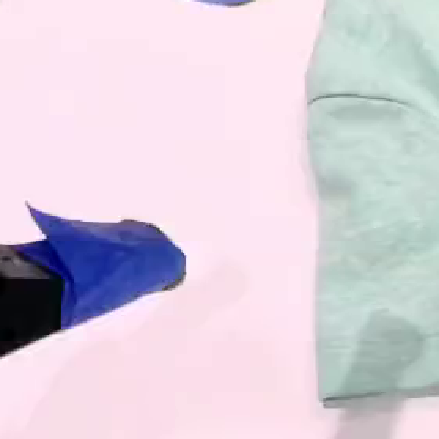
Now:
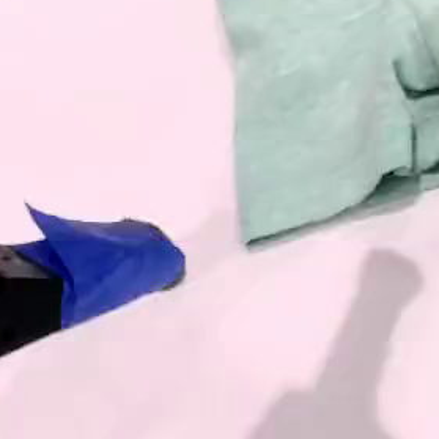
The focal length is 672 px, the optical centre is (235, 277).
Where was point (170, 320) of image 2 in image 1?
[251, 314]
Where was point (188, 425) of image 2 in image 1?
[262, 421]
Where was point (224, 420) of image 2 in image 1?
[302, 419]
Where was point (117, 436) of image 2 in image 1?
[186, 426]
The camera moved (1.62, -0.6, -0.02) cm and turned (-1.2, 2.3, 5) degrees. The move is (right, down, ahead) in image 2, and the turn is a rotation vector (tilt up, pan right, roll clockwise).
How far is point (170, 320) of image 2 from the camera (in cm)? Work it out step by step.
Match in image 1: (251, 314)
Lens distortion: too large to triangulate
Estimated depth ≈ 19.3 cm
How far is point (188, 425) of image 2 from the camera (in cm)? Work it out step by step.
Match in image 1: (262, 421)
Lens distortion: too large to triangulate
Estimated depth ≈ 18.2 cm
